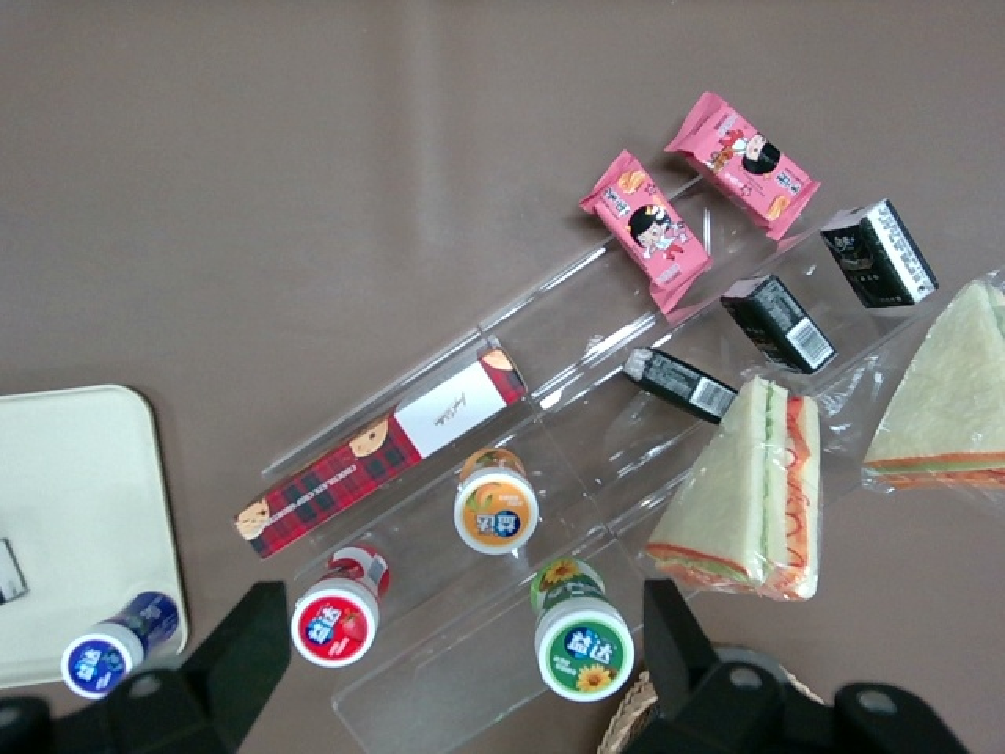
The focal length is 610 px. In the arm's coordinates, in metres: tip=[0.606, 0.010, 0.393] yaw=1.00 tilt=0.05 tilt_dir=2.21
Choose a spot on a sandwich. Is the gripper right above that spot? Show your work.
Sandwich: at (734, 530)
Going straight down, the gripper lands at: (491, 418)
Offset right in the image ≈ 0.133 m
Offset up in the image ≈ -0.046 m
Image right, in the arm's axes = (cos(yaw), sin(yaw)) = (cos(1.00), sin(1.00)) = (0.540, 0.841)
Image up, in the arm's axes = (-sin(yaw), cos(yaw)) = (-0.841, 0.540)
Move = offset right * image right + offset up * image up = 0.133 * (0.540, 0.841) + (-0.046) * (-0.841, 0.540) = (0.111, 0.087) m
Target = tip + move = (0.606, 0.010) + (0.111, 0.087) = (0.717, 0.097) m
Distance to move = sqrt(0.111^2 + 0.087^2) = 0.141 m
Lined up (within 0.02 m)? 0.141 >= 0.02, so no
